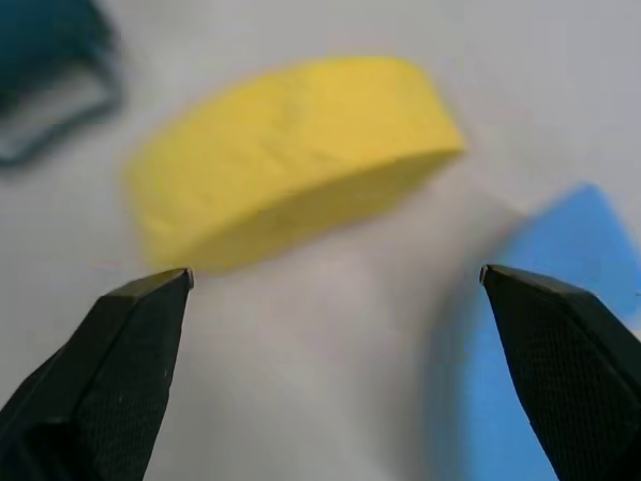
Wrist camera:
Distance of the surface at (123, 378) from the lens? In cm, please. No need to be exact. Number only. 7
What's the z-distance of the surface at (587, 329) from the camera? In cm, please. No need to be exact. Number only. 7
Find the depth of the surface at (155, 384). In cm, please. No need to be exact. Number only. 8
